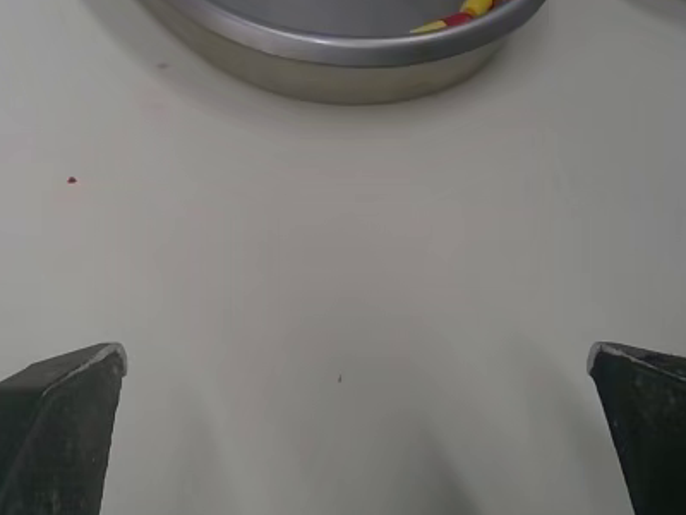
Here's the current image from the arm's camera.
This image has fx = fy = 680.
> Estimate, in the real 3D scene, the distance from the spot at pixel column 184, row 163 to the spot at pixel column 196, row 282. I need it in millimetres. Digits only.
35
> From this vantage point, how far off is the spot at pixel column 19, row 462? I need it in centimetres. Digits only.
6.2
